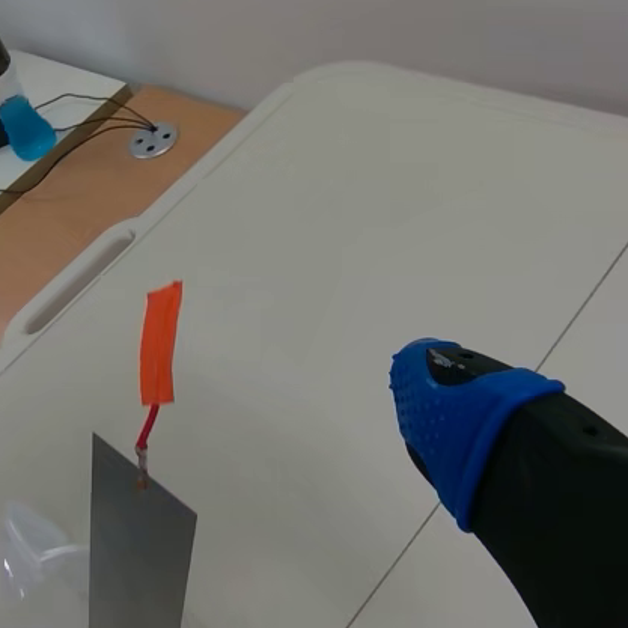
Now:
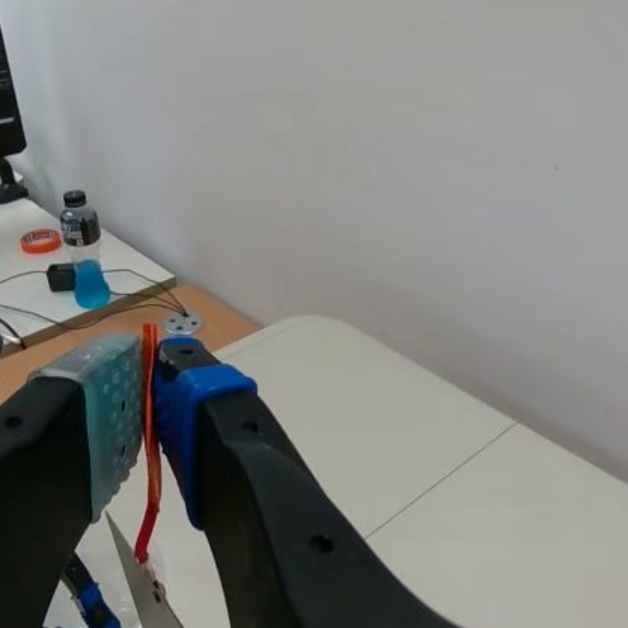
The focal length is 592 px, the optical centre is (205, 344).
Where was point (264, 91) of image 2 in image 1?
out of view
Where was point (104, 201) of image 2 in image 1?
[14, 16]
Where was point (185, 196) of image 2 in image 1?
out of view
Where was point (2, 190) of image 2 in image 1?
out of view
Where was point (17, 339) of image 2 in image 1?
out of view
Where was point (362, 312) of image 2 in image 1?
[384, 44]
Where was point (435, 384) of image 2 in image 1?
[542, 114]
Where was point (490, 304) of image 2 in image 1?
out of view
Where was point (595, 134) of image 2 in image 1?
out of view
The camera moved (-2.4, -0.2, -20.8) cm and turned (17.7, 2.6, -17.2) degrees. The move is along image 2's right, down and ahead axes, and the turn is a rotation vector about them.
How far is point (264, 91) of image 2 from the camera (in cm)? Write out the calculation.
Match in image 1: out of view, so can't triangulate
Depth ≈ 83.6 cm
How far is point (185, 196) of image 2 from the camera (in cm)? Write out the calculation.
Match in image 1: out of view, so can't triangulate
Depth ≈ 111.3 cm
